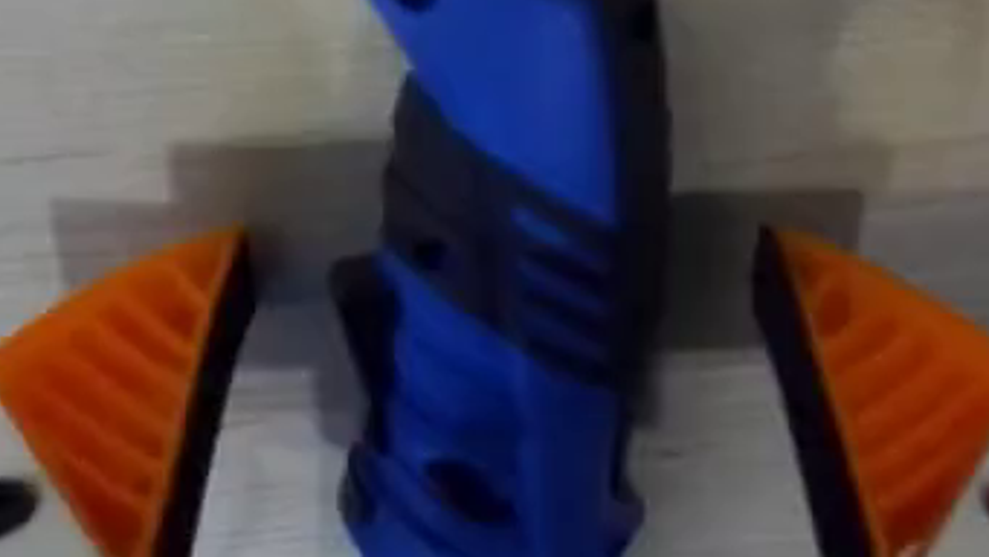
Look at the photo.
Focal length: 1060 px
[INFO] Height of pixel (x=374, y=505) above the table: 3.4 cm
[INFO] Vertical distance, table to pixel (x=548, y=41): 3.6 cm
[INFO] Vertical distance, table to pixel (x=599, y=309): 3.6 cm
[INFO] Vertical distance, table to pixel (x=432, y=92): 3.0 cm
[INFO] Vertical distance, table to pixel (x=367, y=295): 2.7 cm
